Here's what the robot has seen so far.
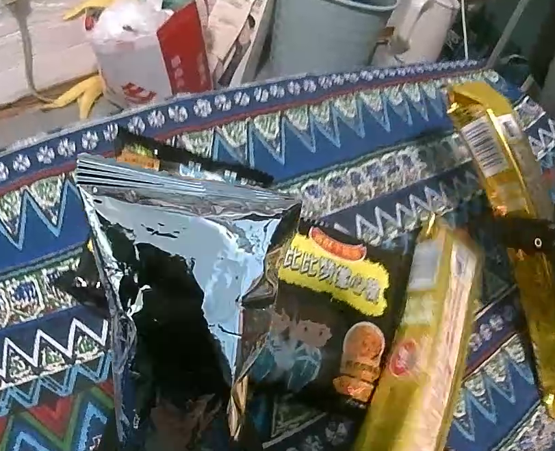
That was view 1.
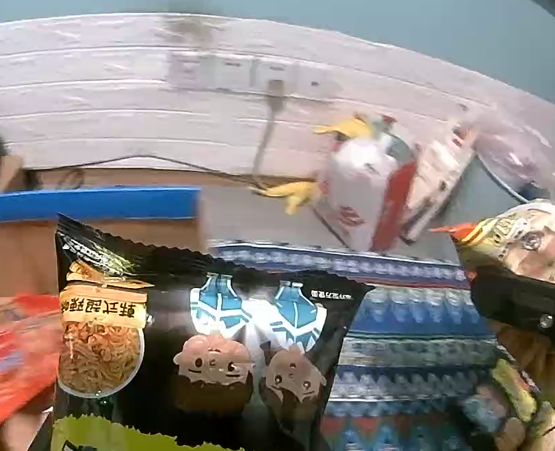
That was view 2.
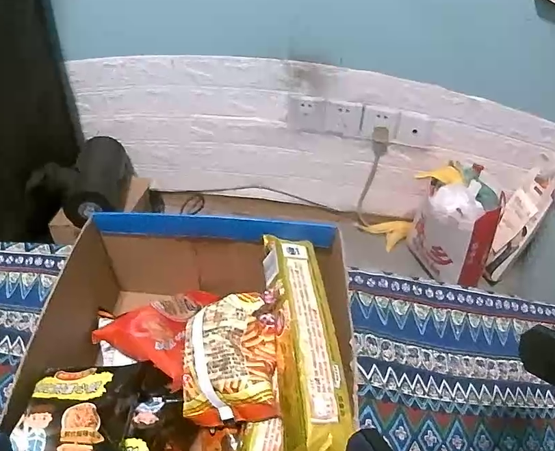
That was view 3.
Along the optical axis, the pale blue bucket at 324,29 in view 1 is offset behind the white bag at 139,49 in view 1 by 165 mm.
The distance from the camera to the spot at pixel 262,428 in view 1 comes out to 182 mm.
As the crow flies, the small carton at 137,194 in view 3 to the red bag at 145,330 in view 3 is 751 mm.
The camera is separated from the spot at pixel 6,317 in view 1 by 169 mm.
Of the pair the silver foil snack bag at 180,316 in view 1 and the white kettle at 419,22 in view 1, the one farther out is the white kettle.
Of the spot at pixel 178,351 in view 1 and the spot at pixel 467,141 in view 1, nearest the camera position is the spot at pixel 178,351 in view 1.
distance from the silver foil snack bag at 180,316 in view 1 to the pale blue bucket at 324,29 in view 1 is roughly 751 mm
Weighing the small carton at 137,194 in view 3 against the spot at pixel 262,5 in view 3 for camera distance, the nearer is the spot at pixel 262,5 in view 3.
